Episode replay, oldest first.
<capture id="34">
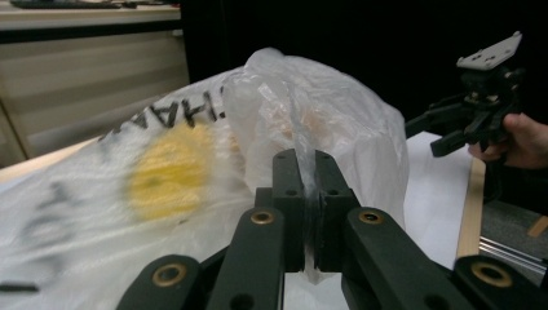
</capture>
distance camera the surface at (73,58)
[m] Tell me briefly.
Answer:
Roughly 1.32m.
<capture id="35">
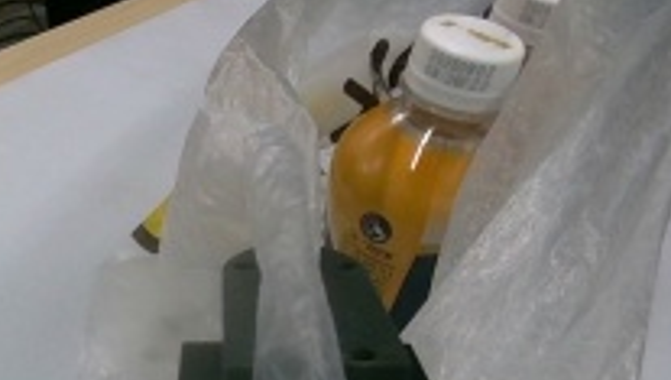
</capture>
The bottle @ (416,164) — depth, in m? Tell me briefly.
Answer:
Roughly 0.21m from the viewpoint.
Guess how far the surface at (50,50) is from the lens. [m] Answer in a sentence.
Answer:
The depth is 0.52m.
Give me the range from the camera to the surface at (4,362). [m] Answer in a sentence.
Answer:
The depth is 0.28m.
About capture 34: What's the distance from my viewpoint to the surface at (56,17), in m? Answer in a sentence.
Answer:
Its depth is about 1.17m.
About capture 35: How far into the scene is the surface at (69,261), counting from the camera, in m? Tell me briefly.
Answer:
Looks like 0.33m.
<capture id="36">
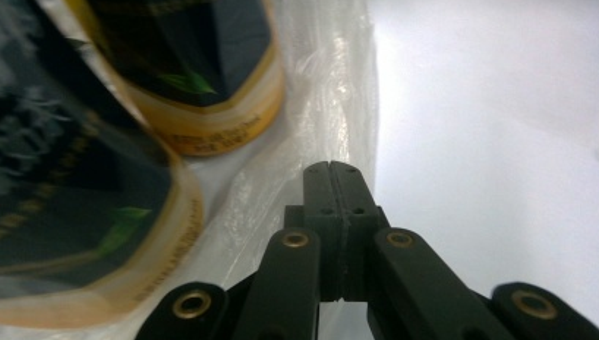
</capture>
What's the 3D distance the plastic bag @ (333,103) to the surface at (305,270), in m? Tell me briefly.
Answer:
Looks like 0.08m.
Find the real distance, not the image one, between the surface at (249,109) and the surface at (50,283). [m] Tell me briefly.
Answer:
Somewhere around 0.07m.
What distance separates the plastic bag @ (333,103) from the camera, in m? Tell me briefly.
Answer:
0.13m or so.
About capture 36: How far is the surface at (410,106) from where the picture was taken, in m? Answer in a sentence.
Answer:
That's 0.14m.
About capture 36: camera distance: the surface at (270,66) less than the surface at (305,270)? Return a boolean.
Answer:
False
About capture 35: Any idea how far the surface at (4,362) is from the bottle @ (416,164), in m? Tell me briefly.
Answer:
~0.19m
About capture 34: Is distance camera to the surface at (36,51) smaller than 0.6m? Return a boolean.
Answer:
False
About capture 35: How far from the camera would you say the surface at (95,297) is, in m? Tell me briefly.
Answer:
Around 0.32m.
